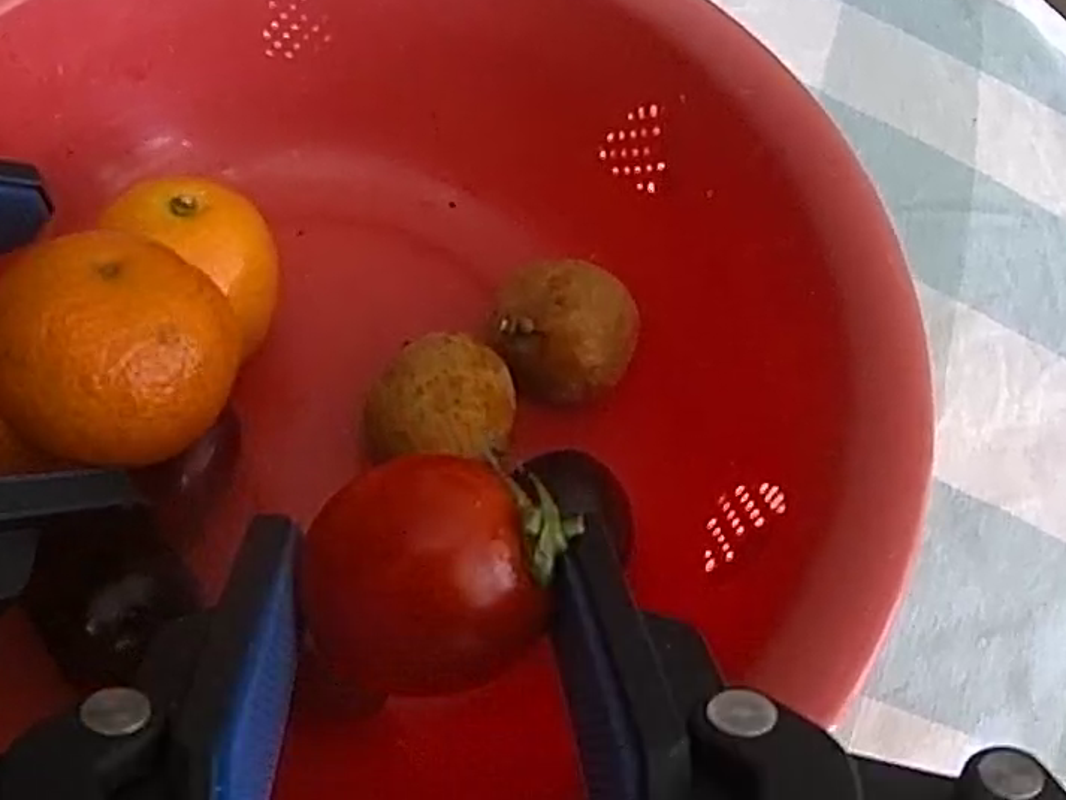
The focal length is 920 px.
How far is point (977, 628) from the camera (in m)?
0.159
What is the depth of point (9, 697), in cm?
11.9
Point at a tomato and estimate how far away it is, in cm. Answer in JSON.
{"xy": [422, 591], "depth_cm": 10.6}
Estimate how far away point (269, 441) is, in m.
0.173
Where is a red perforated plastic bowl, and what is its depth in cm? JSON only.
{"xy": [447, 91], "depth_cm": 19.7}
